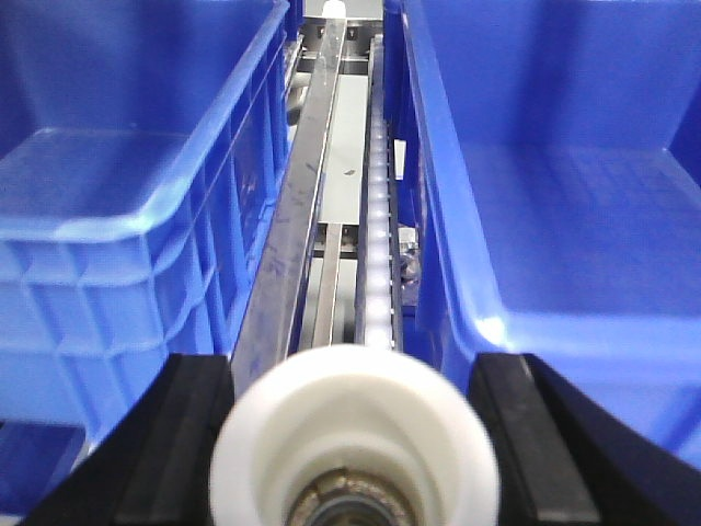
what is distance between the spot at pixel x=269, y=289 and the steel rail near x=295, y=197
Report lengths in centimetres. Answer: 13.5
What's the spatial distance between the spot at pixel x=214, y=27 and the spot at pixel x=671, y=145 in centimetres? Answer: 52.1
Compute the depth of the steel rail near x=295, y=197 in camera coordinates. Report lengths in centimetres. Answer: 52.9
